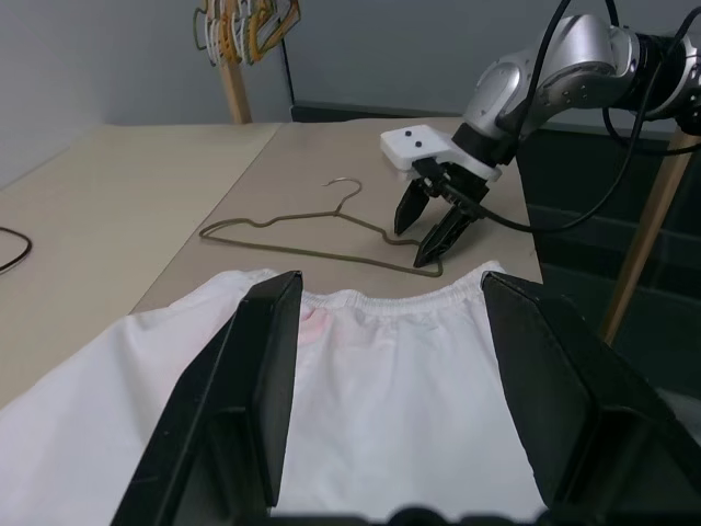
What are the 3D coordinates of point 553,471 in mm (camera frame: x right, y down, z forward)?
(34, 35, 70)

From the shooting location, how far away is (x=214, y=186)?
1.930 ft

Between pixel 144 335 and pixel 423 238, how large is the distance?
278 mm

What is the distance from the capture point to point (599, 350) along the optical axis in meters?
0.067

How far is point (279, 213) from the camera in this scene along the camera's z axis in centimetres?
51.7

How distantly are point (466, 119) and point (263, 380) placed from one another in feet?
1.234

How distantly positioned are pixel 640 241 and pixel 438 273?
1.964 ft

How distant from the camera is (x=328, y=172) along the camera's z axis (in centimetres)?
59.1

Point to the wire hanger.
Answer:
(317,235)

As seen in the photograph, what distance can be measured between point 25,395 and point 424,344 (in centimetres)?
29.4

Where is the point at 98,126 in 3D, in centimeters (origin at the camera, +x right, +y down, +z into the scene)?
(-47.1, -26.1, 81.1)

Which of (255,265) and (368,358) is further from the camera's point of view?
(255,265)

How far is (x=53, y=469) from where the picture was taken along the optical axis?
26.2 cm

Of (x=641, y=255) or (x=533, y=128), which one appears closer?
(x=533, y=128)

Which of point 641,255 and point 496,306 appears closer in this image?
point 496,306

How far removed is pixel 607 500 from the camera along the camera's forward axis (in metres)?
0.065

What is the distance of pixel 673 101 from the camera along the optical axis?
339mm

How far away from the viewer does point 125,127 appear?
2.661 feet
